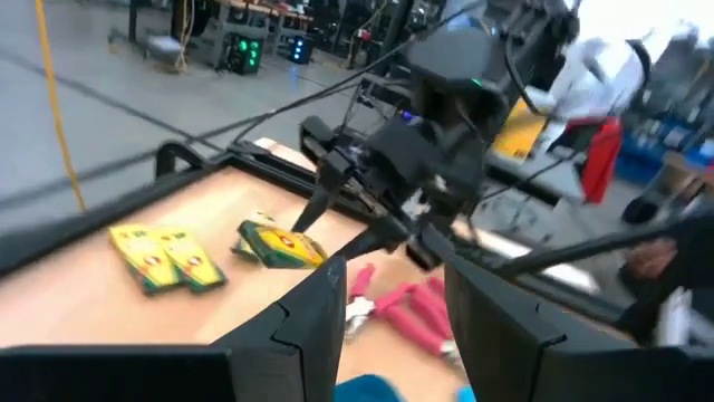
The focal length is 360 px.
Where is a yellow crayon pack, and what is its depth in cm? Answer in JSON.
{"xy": [152, 268], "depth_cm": 35.1}
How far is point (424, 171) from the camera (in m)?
0.278
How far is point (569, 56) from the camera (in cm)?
34.9
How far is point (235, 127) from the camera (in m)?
3.125
